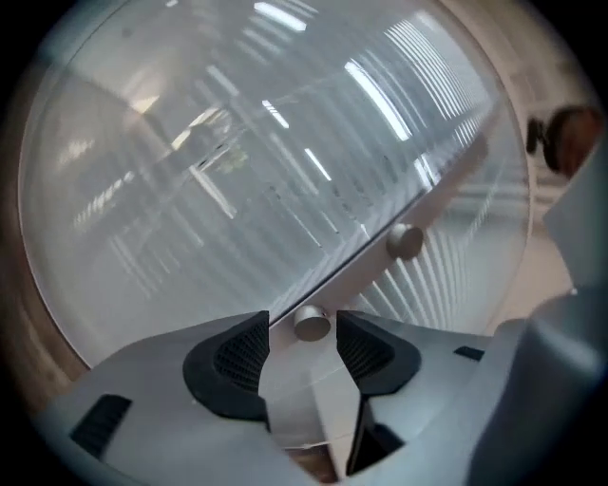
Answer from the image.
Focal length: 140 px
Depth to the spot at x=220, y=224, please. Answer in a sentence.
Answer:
Measured from the camera, the spot at x=220, y=224 is 0.334 m away.
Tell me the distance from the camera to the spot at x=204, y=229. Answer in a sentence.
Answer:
Measured from the camera, the spot at x=204, y=229 is 0.332 m away.
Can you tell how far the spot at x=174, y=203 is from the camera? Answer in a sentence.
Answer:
The depth of the spot at x=174, y=203 is 0.314 m.
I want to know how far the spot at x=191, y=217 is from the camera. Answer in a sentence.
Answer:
From the look of it, the spot at x=191, y=217 is 0.324 m from the camera.
